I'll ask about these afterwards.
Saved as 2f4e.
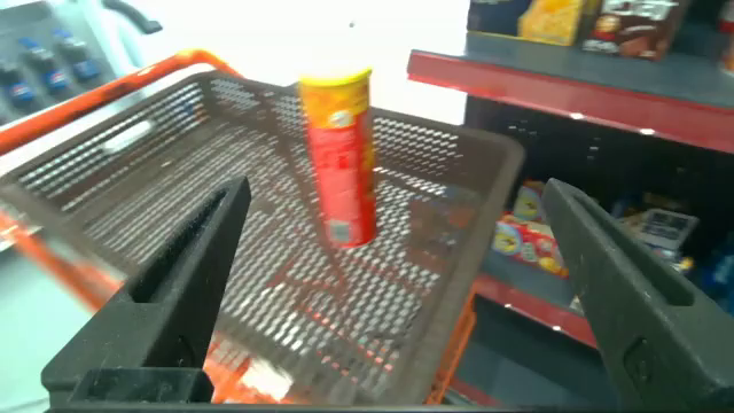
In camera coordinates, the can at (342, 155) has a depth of 14.7 inches.
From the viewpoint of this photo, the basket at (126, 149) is 21.7 inches away.
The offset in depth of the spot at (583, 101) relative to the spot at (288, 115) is -6.8 inches.
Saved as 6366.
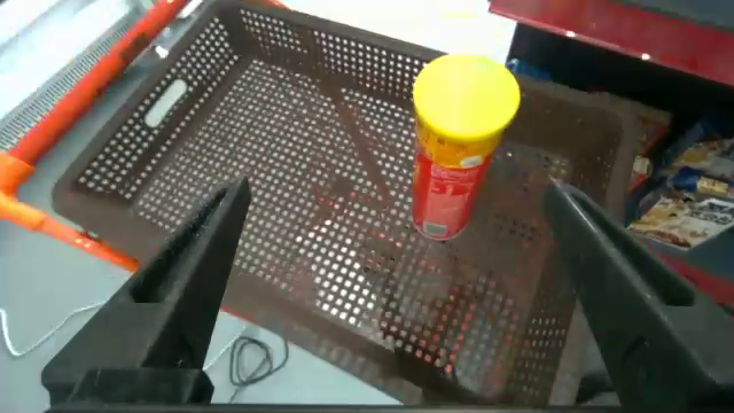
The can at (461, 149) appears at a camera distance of 11.7 inches.
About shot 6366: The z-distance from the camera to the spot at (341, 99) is 21.9 inches.
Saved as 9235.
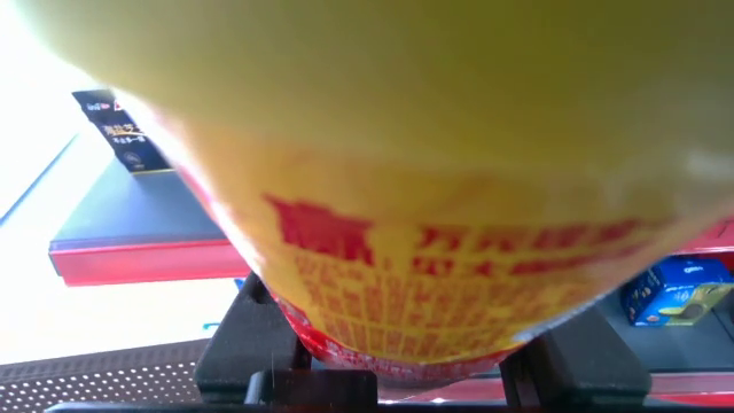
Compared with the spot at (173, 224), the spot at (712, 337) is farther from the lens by 8.8 inches.
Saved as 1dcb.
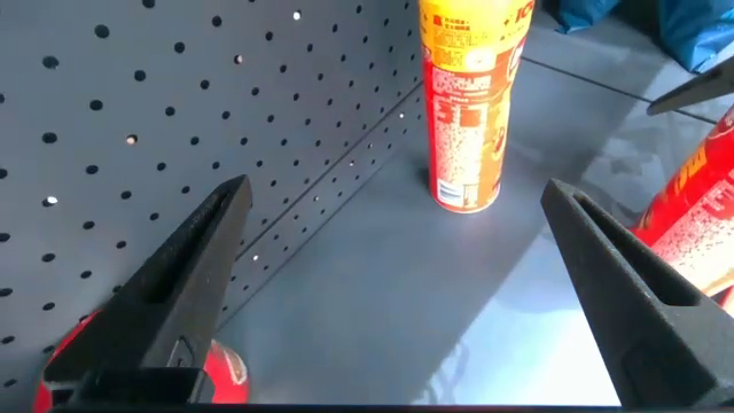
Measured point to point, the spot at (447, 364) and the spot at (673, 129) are 12.3 inches apart.
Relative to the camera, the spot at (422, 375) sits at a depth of 10.4 inches.
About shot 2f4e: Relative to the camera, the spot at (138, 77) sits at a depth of 22.2 inches.
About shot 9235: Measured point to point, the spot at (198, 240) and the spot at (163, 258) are 1.7 inches apart.
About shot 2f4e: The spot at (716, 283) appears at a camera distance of 23.8 inches.
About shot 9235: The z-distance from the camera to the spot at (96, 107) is 14.9 inches.
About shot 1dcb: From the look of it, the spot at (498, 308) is 11.4 inches from the camera.
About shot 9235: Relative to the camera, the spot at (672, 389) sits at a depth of 22.3 inches.
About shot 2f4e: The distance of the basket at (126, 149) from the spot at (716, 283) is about 37.3 inches.
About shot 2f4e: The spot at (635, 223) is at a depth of 26.0 inches.
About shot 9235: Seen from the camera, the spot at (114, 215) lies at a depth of 15.3 inches.
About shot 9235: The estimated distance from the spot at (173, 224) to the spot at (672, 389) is 28.9 inches.
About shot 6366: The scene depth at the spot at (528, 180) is 19.2 inches.
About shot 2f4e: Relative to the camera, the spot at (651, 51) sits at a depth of 17.8 inches.
